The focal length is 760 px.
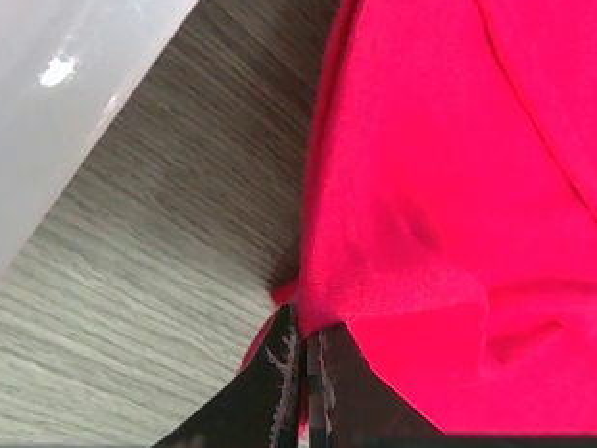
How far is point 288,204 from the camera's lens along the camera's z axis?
0.22 metres

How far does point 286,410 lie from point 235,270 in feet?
0.43

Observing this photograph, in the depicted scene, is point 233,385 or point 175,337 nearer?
point 233,385

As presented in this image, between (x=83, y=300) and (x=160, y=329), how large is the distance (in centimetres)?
2.5

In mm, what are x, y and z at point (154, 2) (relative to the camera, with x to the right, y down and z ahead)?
(-13, -20, 70)

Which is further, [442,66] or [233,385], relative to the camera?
[442,66]

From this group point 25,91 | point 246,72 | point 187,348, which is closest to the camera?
point 25,91

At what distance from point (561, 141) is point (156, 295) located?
15.4cm

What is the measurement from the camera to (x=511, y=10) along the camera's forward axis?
0.24 meters

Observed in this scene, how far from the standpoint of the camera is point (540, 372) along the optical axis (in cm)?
31.9

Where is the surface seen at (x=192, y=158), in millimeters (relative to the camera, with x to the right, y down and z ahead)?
(-28, -17, 201)

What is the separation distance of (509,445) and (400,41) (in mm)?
198

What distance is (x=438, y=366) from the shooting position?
27.9 centimetres

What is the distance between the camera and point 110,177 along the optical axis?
0.19 m

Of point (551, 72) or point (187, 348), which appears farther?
point (551, 72)

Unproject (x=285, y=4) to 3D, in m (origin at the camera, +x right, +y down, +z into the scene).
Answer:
(-0.003, -0.058, 0.199)

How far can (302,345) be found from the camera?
0.386ft

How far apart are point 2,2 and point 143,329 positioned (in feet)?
0.50

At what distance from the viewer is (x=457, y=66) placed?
0.771 feet

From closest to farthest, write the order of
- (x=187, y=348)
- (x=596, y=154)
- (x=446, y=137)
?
(x=187, y=348)
(x=446, y=137)
(x=596, y=154)

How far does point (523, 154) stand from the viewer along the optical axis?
0.26 m

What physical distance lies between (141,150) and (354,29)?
0.07 meters

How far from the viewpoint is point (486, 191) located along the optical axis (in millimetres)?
261
